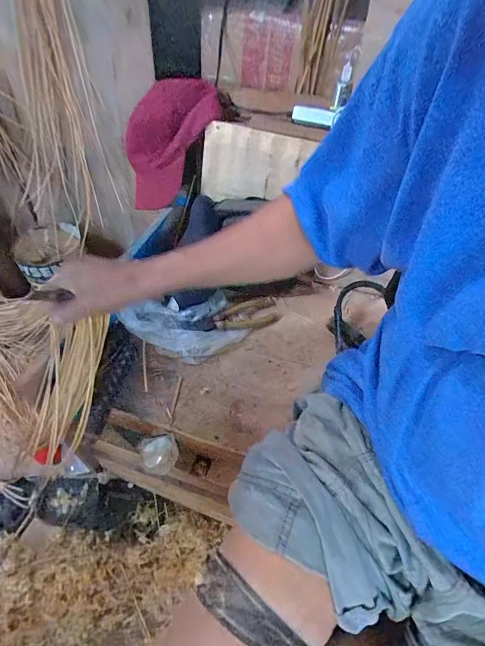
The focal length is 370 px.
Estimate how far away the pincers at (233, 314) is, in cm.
62.8
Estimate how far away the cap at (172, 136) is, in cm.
75.1
